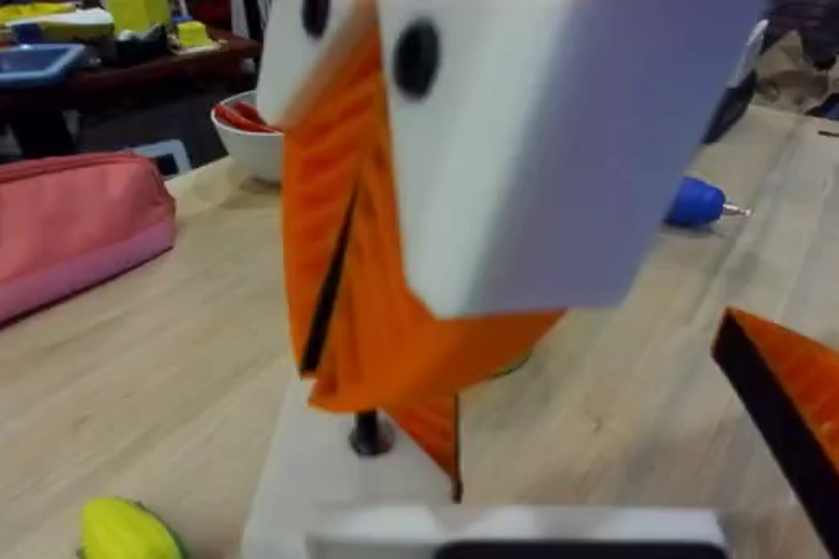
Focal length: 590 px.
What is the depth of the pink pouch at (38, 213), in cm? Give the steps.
True span ≈ 11.3 cm
Endpoints: (26, 161), (60, 299)
Apparent span = √((60 − 26)² + (299 − 161)²) = 142 px
Distance from the camera = focal length × true span / apparent span = 590 × 11.3 / 142 = 47.0 cm
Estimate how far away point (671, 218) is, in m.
0.568
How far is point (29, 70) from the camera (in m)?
1.200
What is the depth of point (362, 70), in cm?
12.1
